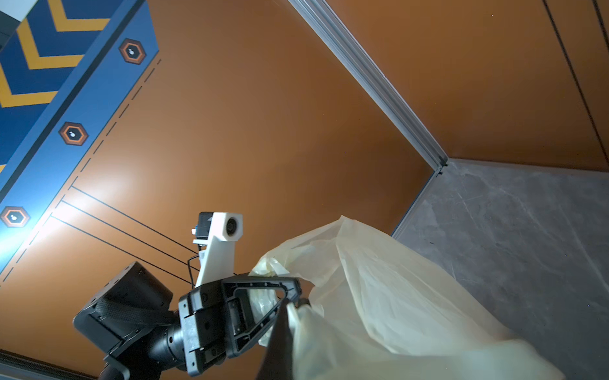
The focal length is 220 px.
Q1. Which of the spot at <451, 115> and the spot at <200, 16> is the camera farther from?
A1. The spot at <451, 115>.

Q2. Identify the one closer to the camera: the spot at <488, 14> or the spot at <394, 34>.
A2. The spot at <488, 14>.

Q3. is the spot at <389, 79> closer than 91 cm to the camera
A3. Yes.

Q4. Distance from the spot at <254, 151> to the spot at <389, 79>?
A4. 39.9 cm.

Q5. what depth is the spot at <476, 176> at
A5. 59.0 cm.

